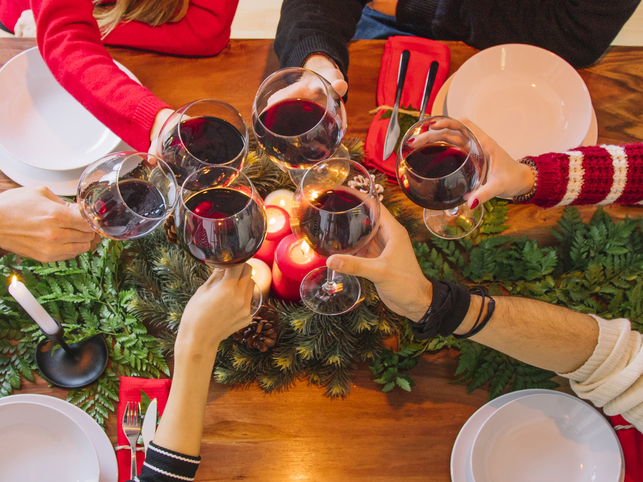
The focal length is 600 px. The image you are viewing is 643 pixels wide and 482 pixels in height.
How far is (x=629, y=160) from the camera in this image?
1.28m

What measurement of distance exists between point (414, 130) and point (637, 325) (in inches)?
23.3

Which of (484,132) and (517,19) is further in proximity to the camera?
(517,19)

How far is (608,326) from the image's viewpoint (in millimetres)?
1166

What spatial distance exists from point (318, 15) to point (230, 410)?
91 centimetres

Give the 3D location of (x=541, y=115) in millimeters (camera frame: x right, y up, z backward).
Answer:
(469, 270, -1383)

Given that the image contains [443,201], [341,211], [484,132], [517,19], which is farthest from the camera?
[517,19]

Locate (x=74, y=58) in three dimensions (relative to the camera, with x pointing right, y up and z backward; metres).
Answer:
(-0.52, 0.39, -1.23)

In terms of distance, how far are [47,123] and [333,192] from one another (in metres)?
0.72

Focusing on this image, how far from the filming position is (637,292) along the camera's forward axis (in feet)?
4.12

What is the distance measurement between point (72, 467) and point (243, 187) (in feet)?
2.02

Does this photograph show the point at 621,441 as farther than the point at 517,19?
No

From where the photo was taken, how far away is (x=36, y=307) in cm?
98

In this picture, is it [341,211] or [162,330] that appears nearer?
[341,211]

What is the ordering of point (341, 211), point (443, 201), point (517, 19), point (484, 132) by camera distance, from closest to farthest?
point (341, 211), point (443, 201), point (484, 132), point (517, 19)

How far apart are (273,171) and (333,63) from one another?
1.01ft

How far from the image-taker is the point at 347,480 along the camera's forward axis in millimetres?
1094

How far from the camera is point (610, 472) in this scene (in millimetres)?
1142

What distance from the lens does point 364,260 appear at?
0.98m

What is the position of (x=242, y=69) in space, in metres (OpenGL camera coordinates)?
(-0.18, 0.39, -1.38)

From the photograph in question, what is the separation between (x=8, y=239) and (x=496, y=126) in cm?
103

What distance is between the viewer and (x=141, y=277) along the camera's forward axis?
113 centimetres

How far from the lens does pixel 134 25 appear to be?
1.40m
